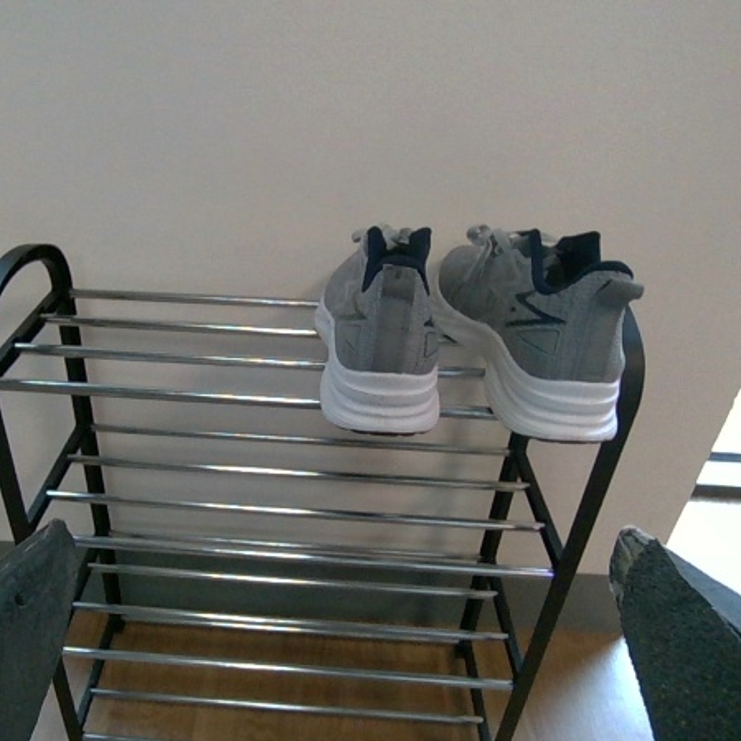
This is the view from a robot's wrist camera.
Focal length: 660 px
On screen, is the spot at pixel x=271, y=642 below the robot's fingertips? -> Yes.
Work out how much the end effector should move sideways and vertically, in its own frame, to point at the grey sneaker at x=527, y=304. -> Move the gripper 14.9 cm to the right and 8.3 cm down.
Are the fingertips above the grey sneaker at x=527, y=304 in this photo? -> No.
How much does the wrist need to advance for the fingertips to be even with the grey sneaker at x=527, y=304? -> It's 31.3 cm.
